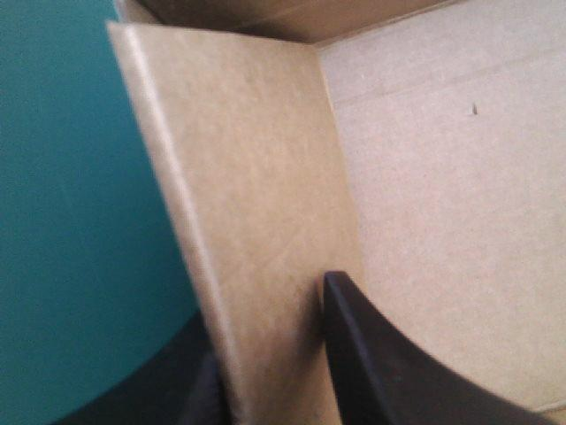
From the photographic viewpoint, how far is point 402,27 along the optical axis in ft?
0.54

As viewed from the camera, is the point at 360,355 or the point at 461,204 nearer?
the point at 360,355

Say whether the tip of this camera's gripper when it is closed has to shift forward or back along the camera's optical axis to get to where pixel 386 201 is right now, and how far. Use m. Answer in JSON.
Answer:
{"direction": "forward", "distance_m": 0.057}

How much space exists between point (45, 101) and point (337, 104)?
0.12 m

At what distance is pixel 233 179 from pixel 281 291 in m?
0.03

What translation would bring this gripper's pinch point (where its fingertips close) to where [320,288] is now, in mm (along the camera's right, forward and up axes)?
(10, 3, 4)

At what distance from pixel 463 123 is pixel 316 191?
7.6cm

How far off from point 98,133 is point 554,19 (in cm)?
18.1

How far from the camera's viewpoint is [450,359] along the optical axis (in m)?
0.19

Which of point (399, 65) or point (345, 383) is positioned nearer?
point (345, 383)

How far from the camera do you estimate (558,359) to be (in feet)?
0.60

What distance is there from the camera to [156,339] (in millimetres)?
193

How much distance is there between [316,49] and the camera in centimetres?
16.1

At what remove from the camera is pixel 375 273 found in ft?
0.60

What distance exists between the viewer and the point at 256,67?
0.344ft

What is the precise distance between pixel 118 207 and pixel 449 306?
14.4 centimetres

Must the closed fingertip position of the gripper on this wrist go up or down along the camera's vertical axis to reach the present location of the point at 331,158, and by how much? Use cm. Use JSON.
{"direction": "up", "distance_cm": 4.3}

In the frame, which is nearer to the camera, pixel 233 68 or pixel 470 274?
pixel 233 68

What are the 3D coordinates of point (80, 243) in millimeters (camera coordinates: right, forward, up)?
(-84, 187, -22)

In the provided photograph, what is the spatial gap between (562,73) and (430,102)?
0.05 meters

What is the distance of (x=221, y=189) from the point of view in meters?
0.08

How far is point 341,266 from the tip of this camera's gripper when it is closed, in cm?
3.4

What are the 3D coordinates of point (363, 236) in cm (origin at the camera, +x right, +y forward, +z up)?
(3.5, 18.0, -1.9)

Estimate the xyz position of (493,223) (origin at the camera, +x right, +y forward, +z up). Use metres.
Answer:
(0.085, 0.176, -0.013)

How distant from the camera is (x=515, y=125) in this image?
0.17m
